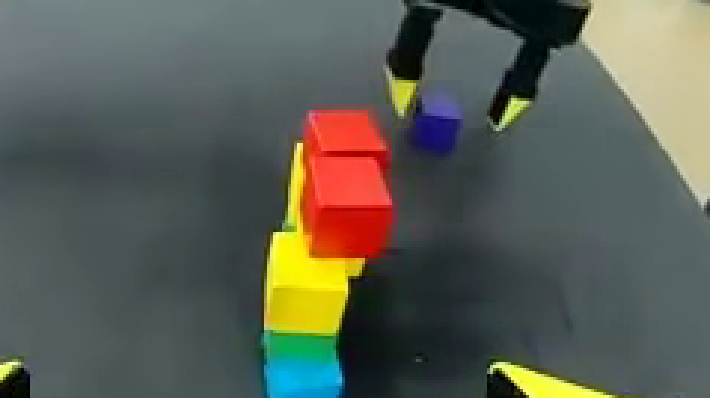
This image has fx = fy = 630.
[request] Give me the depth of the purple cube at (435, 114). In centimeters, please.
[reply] 46.0
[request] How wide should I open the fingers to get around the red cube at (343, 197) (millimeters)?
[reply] 33
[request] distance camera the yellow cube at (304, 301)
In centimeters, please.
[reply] 24.7
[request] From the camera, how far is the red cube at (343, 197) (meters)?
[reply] 0.239
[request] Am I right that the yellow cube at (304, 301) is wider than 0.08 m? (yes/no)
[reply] No.
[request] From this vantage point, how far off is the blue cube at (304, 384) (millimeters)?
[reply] 270
